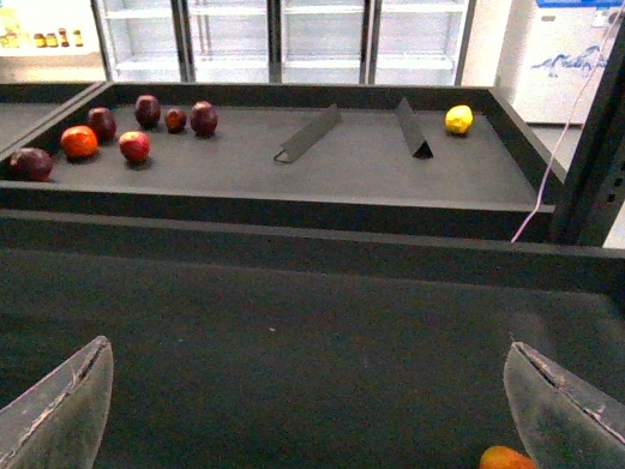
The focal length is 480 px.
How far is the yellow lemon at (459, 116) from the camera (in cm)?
132.0
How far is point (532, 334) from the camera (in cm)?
69.0
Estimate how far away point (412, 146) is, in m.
1.26
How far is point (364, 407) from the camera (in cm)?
58.8
